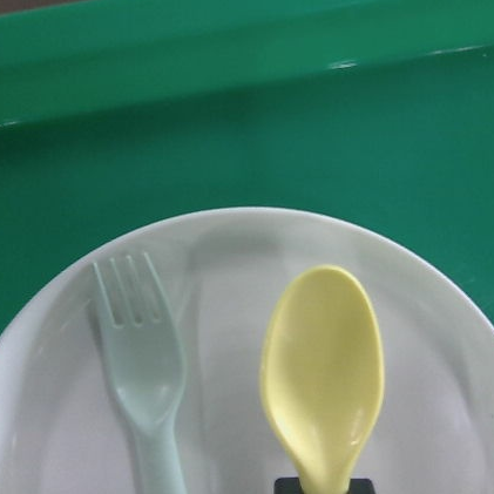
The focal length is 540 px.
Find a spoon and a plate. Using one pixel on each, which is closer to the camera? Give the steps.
Spoon: at (323, 361), depth ≈ 14.7 cm
Plate: at (41, 432), depth ≈ 17.4 cm
Comparison: 14.7 < 17.4
Closer: spoon
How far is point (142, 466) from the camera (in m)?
0.175
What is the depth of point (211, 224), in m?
0.166
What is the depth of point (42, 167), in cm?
18.2
